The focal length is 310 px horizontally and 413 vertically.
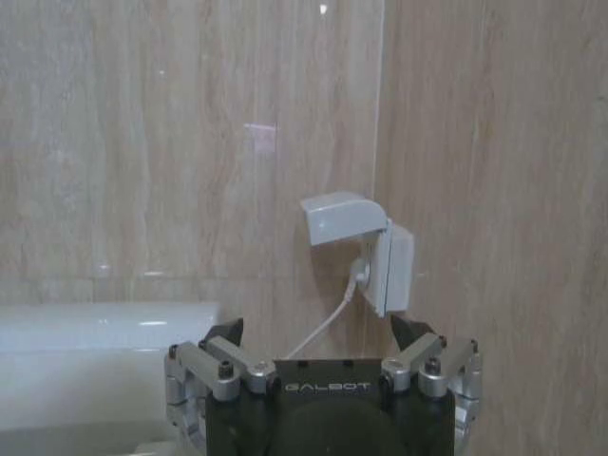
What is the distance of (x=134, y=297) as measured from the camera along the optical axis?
0.450m

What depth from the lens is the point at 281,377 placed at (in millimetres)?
132

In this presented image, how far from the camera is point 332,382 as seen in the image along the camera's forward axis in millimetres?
131

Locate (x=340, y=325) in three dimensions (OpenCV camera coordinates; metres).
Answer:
(0.055, 0.112, 0.504)

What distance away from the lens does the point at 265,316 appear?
1.601ft

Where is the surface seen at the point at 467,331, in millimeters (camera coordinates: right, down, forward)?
(144, 65, 273)

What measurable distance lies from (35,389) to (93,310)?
8.1 cm

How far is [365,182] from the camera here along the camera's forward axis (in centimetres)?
48.3

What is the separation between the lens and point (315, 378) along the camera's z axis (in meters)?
0.132

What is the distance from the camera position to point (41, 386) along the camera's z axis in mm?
321

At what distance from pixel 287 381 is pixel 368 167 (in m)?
0.386

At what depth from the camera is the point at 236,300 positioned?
480 millimetres

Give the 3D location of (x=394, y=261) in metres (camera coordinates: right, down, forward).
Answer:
(0.106, 0.025, 0.369)

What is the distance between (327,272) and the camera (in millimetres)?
490
